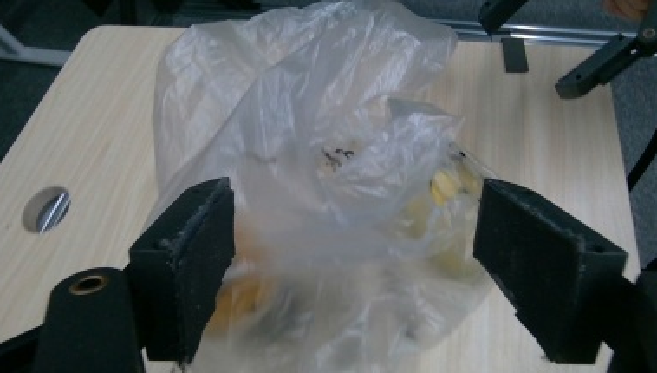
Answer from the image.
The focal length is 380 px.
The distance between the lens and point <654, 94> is 1054mm.
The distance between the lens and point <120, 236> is 339mm.
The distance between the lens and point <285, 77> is 186mm.
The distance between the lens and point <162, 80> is 264mm.
